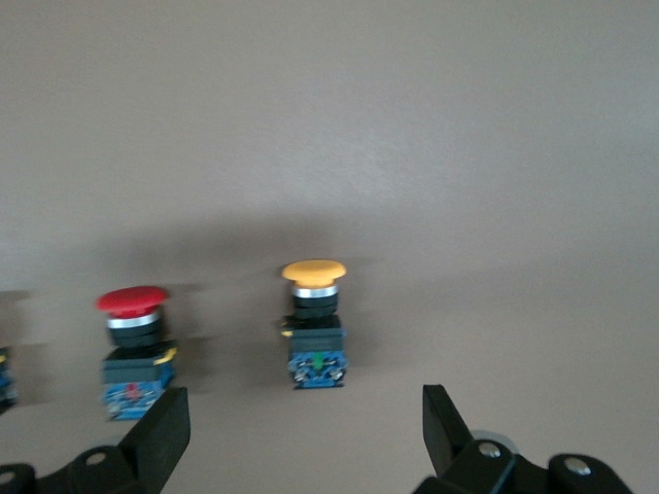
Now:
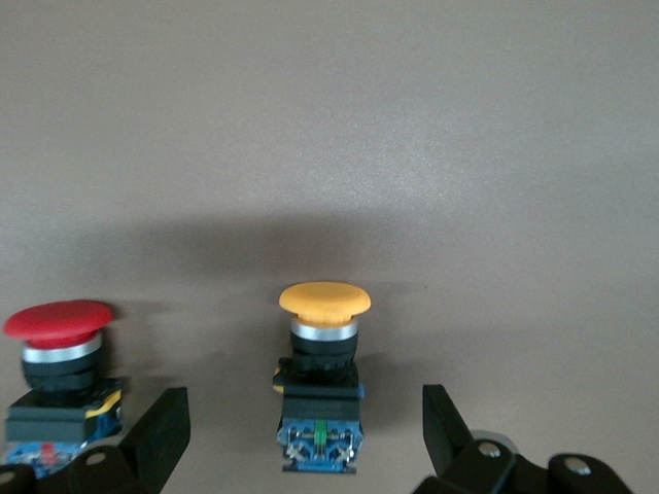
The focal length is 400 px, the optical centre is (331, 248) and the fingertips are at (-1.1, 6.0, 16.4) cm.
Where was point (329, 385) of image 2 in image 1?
[321, 327]
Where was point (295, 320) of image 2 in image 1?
[294, 286]
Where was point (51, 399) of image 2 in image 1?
[131, 353]
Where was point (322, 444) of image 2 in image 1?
[319, 368]
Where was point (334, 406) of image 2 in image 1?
[325, 341]
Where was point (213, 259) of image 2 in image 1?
[232, 250]
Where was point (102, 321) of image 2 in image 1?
[158, 300]
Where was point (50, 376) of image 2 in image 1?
[128, 337]
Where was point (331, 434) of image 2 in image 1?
[325, 361]
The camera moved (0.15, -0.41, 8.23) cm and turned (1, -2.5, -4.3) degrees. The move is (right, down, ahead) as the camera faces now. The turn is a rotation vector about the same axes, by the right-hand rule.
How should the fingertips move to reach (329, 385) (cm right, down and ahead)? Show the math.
In image 1: (321, 327)
Lens distortion: small
Without the rotation = (321, 327) rotated by (-1, 2.5, 4.3) degrees = (332, 334)
Parallax in y = 334 - 385 = -51 px
Pixels from centre = 334 - 248 = 86 px
Depth = (focal length * move down - pixels from centre * move ahead) / parallax = (400 * (-0.41) - 86 * 8.23) / (-51) = (-164 - 707.78) / (-51) = -871.78 / (-51) = 17.1 cm
Right of the camera = (x - centre x) * depth / focal length = (329 - 331) * 17.1 / 400 = -0.1 cm
Down from the camera = (y - centre y) * depth / focal length = (385 - 248) * 17.1 / 400 = 5.9 cm
From the fingertips = (right, down, depth) - fingertips = (-0.1, 5.9, 17.1) - (-1.1, 6.0, 16.4) = (1.0, -0.1, 0.7) cm
Between the fingers? maybe
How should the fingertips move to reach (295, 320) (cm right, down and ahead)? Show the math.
In image 1: (294, 286)
Lens distortion: small
Without the rotation = (294, 286) rotated by (-1, 2.5, 4.3) degrees = (308, 291)
Parallax in y = 291 - 320 = -29 px
Pixels from centre = 291 - 248 = 43 px
Depth = (focal length * move down - pixels from centre * move ahead) / parallax = (400 * (-0.41) - 43 * 8.23) / (-29) = (-164 - 353.89) / (-29) = -517.89 / (-29) = 17.9 cm
Right of the camera = (x - centre x) * depth / focal length = (295 - 331) * 17.9 / 400 = -1.6 cm
Down from the camera = (y - centre y) * depth / focal length = (320 - 248) * 17.9 / 400 = 3.2 cm
From the fingertips = (right, down, depth) - fingertips = (-1.6, 3.2, 17.9) - (-1.1, 6.0, 16.4) = (-0.5, -2.8, 1.5) cm
Between the fingers? no
